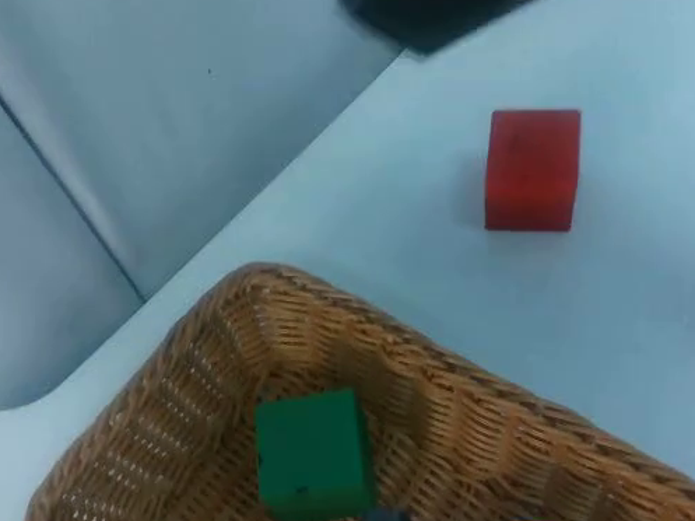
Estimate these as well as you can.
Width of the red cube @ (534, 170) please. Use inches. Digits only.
1.9

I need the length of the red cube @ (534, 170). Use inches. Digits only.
2.6

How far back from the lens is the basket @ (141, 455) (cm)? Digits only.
44.2

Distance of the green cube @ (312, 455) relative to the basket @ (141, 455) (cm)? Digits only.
9.8

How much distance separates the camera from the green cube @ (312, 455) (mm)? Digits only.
399

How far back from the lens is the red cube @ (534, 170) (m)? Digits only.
0.467

